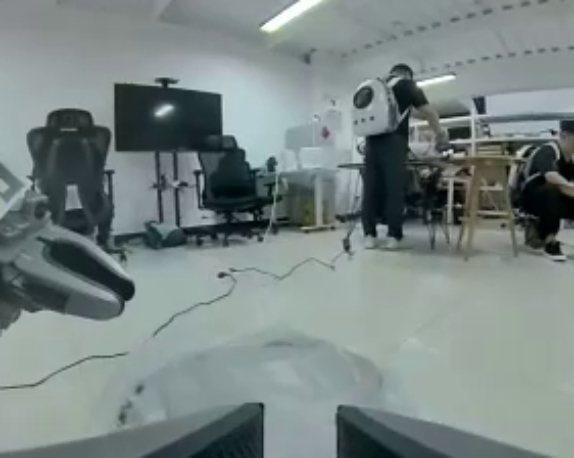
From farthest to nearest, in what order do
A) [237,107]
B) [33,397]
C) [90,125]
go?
[237,107] > [90,125] > [33,397]

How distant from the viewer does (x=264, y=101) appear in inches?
174.24

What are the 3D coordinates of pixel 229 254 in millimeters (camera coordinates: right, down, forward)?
(-466, 203, 2479)

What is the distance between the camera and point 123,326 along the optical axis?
1.045 metres

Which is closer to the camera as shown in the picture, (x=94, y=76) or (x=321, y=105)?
(x=94, y=76)

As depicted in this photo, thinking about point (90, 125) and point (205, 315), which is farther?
point (90, 125)

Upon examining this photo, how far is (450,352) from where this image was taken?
75.3 centimetres

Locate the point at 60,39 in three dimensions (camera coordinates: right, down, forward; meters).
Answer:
(-2.447, -2.098, 2.709)

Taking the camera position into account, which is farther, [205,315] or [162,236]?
[162,236]

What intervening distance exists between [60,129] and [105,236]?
980mm

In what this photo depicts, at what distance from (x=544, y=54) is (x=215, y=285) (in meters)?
5.900

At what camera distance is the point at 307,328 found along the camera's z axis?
99.8 cm

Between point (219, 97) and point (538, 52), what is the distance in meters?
5.001

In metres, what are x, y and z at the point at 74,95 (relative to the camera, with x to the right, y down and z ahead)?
(-2.268, -1.475, 2.879)

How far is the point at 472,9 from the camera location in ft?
10.572

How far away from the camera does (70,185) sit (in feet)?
6.232

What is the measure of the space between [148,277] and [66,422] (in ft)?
4.463

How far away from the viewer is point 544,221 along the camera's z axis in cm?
201.8

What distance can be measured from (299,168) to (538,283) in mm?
2857

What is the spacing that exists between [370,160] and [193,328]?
189.7 cm

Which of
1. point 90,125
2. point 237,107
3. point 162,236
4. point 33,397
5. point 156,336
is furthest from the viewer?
point 237,107

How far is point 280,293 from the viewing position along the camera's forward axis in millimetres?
1400

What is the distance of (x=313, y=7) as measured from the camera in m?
3.487
